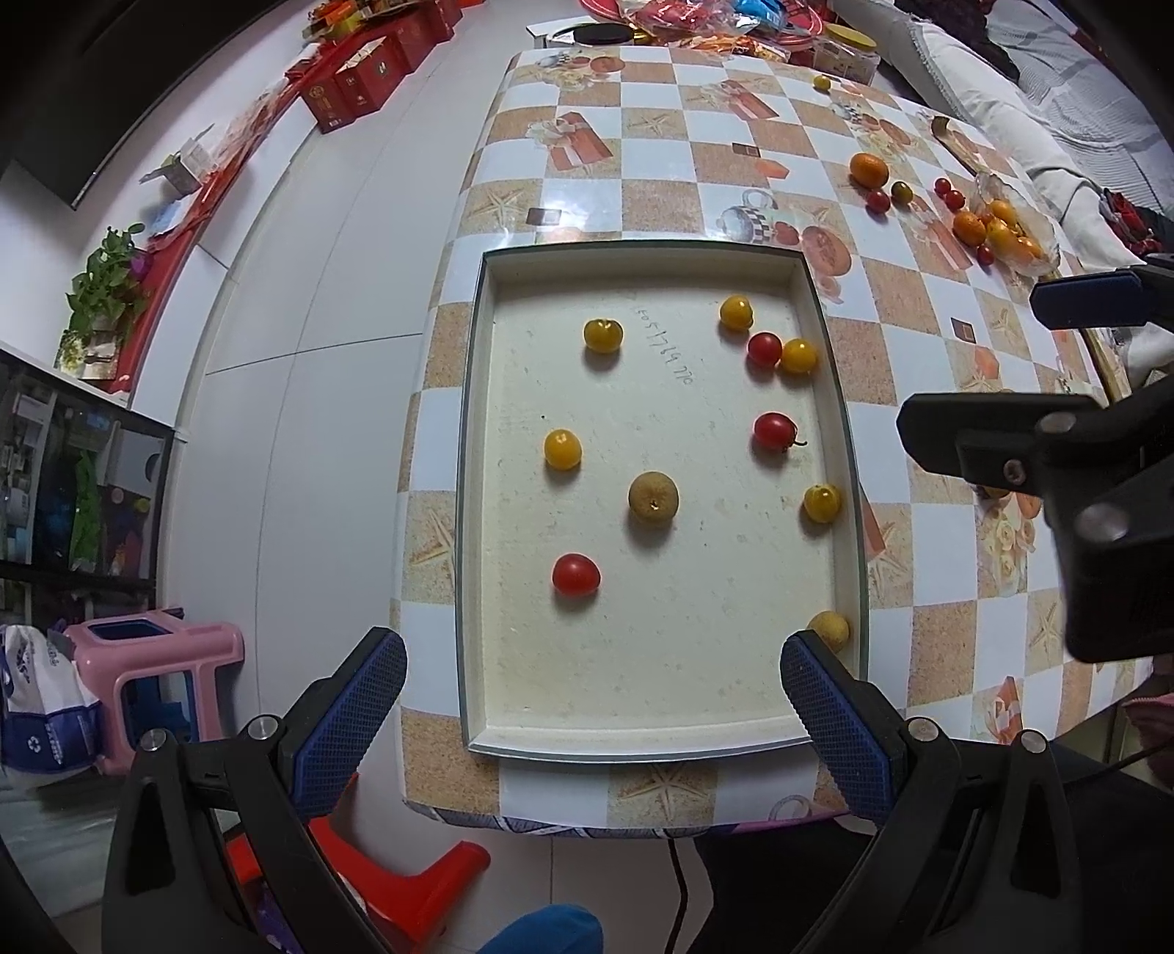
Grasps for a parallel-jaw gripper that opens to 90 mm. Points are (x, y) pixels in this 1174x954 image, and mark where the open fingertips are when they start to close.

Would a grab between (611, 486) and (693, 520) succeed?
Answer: Yes

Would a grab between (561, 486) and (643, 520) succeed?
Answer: No

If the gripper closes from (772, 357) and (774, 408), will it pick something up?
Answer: No

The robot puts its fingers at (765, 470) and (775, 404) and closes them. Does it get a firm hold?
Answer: Yes

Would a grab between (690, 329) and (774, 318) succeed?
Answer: Yes

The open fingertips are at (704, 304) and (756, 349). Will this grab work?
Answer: No

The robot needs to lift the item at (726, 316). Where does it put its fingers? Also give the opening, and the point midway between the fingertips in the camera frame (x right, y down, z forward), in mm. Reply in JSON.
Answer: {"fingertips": [[704, 324], [762, 320]], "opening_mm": 40, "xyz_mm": [90, -113, 260]}

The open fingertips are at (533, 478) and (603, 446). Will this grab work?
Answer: Yes

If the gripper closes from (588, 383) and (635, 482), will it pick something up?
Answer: No

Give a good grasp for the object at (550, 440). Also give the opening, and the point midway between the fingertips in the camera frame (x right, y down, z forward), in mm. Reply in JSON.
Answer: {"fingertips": [[531, 469], [599, 440]], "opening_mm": 41, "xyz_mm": [-15, -26, 250]}

